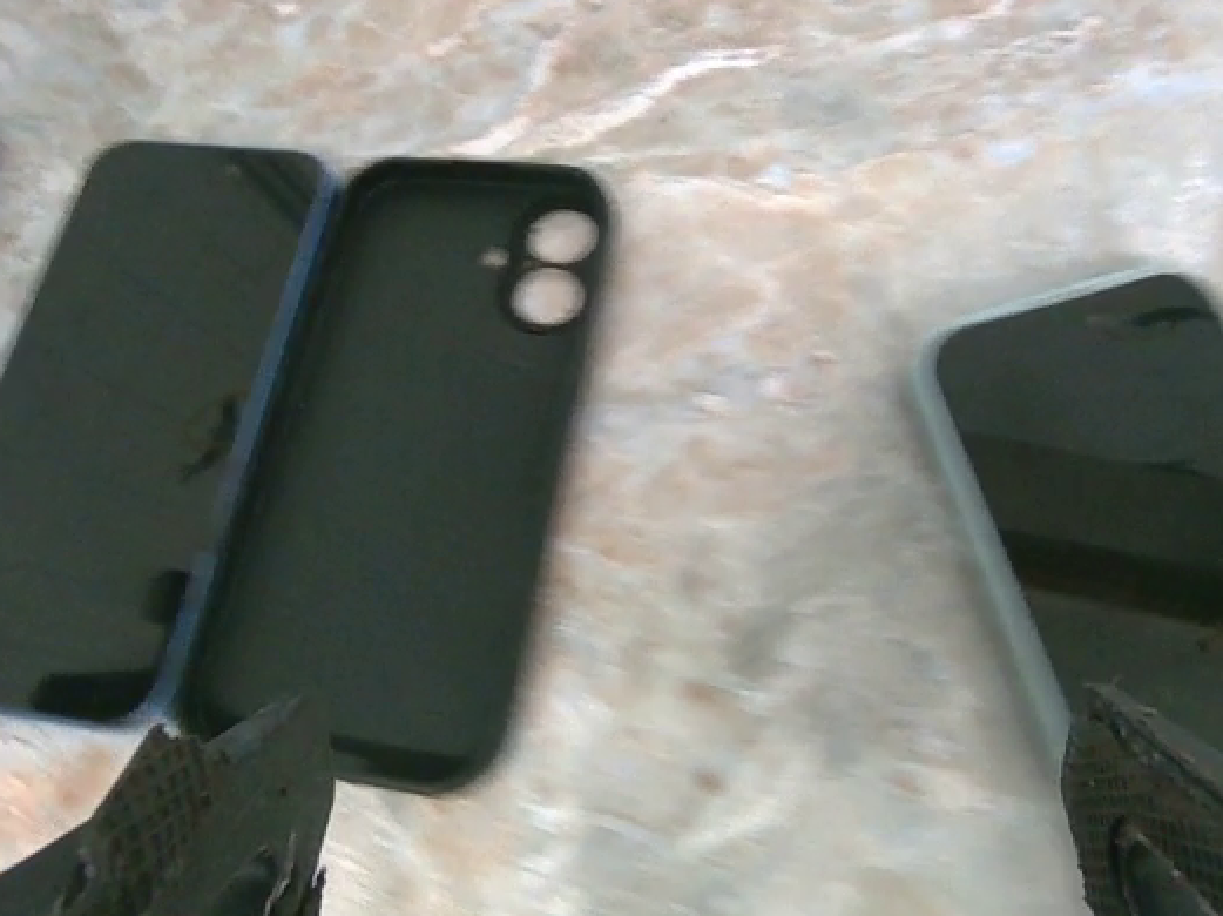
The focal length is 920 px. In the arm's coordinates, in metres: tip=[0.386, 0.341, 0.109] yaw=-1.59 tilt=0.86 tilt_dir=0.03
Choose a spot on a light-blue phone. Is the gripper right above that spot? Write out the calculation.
Light-blue phone: at (1167, 496)
Spot straight below the gripper: (733, 768)
Gap right in the image ≈ 0.092 m
Gap up in the image ≈ 0.052 m
Image right, in the arm's axes = (cos(yaw), sin(yaw)) = (cos(-1.59), sin(-1.59)) = (-0.019, -1.000)
Image up, in the arm's axes = (-sin(yaw), cos(yaw)) = (1.000, -0.019)
Move = gap right * image right + gap up * image up = 0.092 * (-0.019, -1.000) + 0.052 * (1.000, -0.019) = (0.050, -0.093) m
Goal = tip + move = (0.386, 0.341) + (0.050, -0.093) = (0.436, 0.248) m
Length of the move = sqrt(0.050^2 + (-0.093)^2) = 0.106 m
Lined up (within 0.02 m)? 0.106 >= 0.02, so no
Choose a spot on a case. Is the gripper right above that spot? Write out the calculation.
Case: at (404, 461)
Spot straight below the gripper: (733, 768)
Gap right in the image ≈ -0.075 m
Gap up in the image ≈ 0.068 m
Image right, in the arm's axes = (cos(yaw), sin(yaw)) = (cos(-1.59), sin(-1.59)) = (-0.019, -1.000)
Image up, in the arm's axes = (-sin(yaw), cos(yaw)) = (1.000, -0.019)
Move = gap right * image right + gap up * image up = -0.075 * (-0.019, -1.000) + 0.068 * (1.000, -0.019) = (0.069, 0.074) m
Goal = tip + move = (0.386, 0.341) + (0.069, 0.074) = (0.455, 0.415) m
Length of the move = sqrt(0.069^2 + 0.074^2) = 0.101 m
Lined up (within 0.02 m)? 0.101 >= 0.02, so no
